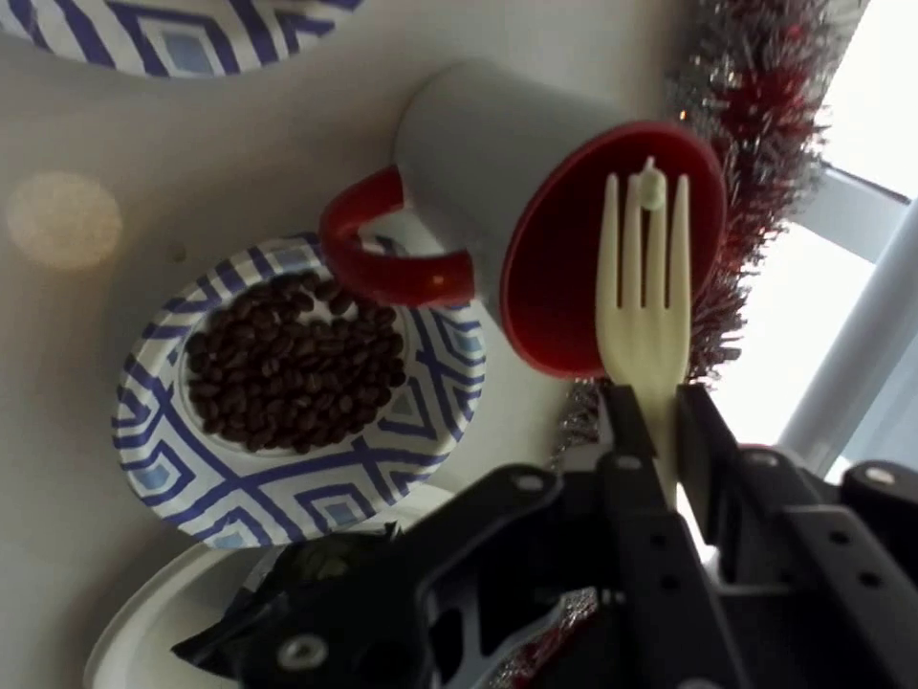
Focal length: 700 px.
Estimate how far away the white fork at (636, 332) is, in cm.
17.3
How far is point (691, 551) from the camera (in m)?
0.10
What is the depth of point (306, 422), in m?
0.32
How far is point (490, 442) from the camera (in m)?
0.41
